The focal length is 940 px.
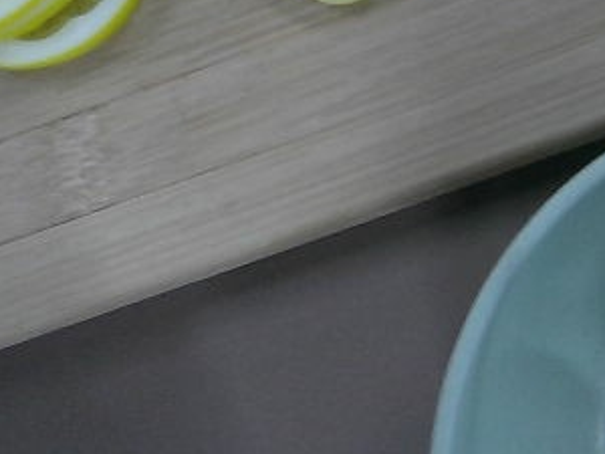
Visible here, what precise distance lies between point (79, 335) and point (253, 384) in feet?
0.139

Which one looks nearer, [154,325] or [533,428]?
[533,428]

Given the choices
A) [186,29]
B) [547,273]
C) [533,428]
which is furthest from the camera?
[186,29]

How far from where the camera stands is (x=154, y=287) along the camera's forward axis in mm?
206

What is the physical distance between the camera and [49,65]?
0.212 m

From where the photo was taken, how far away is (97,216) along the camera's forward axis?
0.683ft

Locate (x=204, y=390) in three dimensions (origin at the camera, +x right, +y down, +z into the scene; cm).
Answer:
(-2.2, 3.6, 21.6)

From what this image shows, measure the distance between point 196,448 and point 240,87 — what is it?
0.081 m

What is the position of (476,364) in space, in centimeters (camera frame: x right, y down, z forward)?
(2.9, 2.3, 15.9)

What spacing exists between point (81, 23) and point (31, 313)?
6.4 cm

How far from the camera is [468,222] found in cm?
20.7

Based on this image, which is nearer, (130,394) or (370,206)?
(370,206)

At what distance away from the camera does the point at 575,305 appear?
0.594 ft

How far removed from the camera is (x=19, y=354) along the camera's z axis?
0.226 meters

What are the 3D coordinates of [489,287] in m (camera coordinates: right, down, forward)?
(0.031, 0.010, 0.156)

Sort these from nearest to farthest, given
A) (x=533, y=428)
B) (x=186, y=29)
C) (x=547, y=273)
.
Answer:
1. (x=547, y=273)
2. (x=533, y=428)
3. (x=186, y=29)

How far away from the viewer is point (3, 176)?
8.38 inches

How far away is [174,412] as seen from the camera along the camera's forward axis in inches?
8.56

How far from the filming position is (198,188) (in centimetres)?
20.4

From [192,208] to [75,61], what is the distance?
43 mm

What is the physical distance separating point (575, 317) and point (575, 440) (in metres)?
0.030

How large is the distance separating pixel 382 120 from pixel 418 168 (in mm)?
13

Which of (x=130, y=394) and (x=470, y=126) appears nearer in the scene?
(x=470, y=126)
